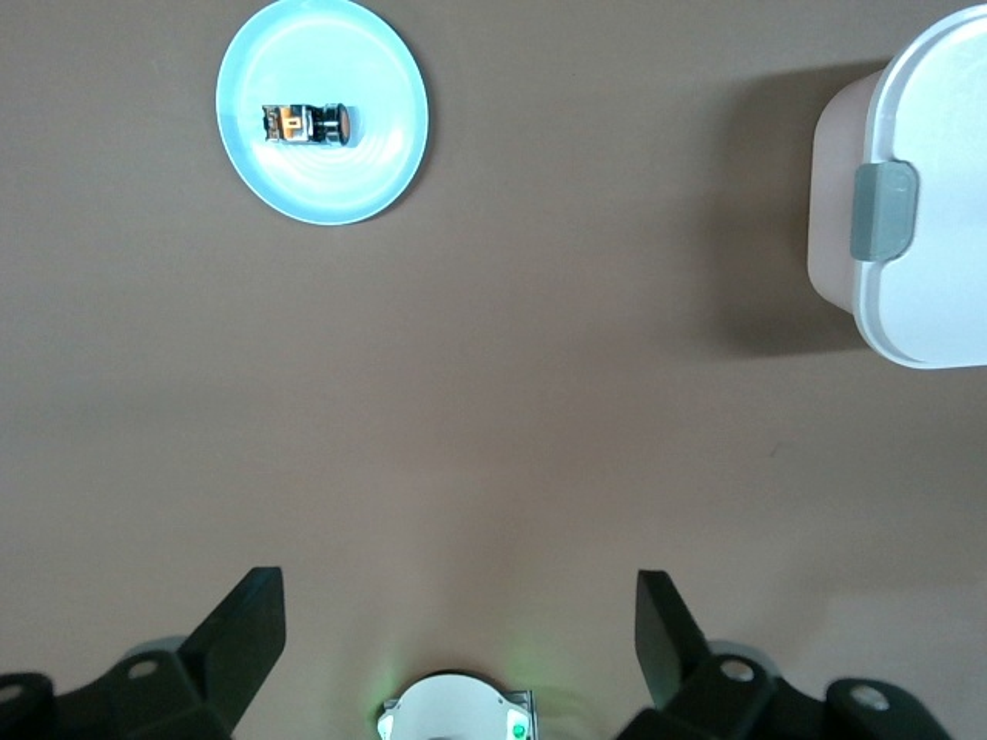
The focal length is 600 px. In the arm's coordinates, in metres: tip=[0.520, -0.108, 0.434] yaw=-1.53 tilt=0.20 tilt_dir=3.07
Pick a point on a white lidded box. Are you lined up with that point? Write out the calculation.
White lidded box: at (927, 232)
Going straight down, the gripper lands at: (496, 315)
Offset right in the image ≈ 0.300 m
Offset up in the image ≈ 0.082 m
Image right, in the arm's axes = (cos(yaw), sin(yaw)) = (cos(-1.53), sin(-1.53)) = (0.041, -0.999)
Image up, in the arm's axes = (-sin(yaw), cos(yaw)) = (0.999, 0.041)
Move = offset right × image right + offset up × image up = 0.300 × (0.041, -0.999) + 0.082 × (0.999, 0.041) = (0.094, -0.296) m
Target = tip + move = (0.520, -0.108) + (0.094, -0.296) = (0.614, -0.404) m
Length of the move = √(0.094² + (-0.296)²) = 0.311 m
Lined up (within 0.02 m)? 0.311 ≥ 0.02, so no
